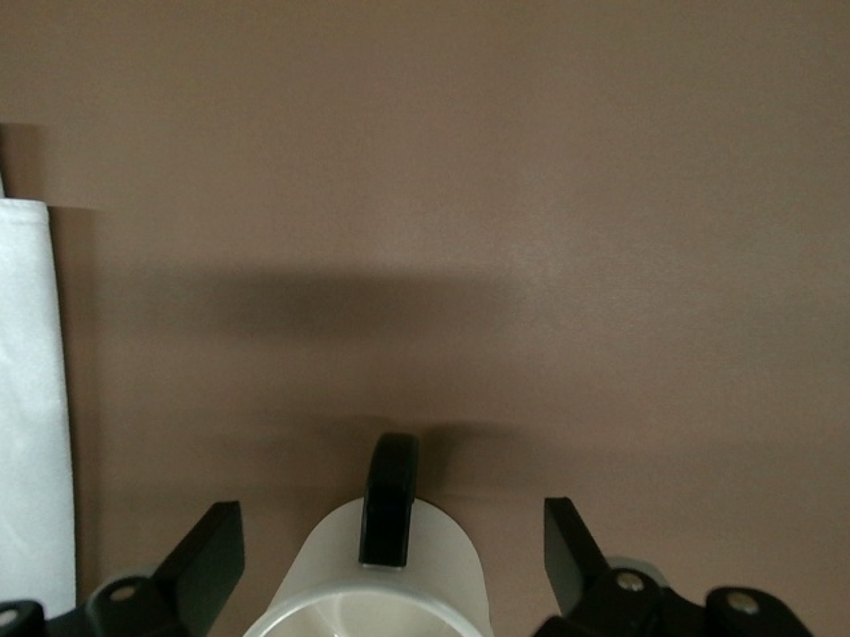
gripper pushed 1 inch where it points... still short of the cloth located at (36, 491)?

yes

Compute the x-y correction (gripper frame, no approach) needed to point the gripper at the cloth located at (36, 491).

17.4 cm to the left and 3.0 cm down

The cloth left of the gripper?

yes

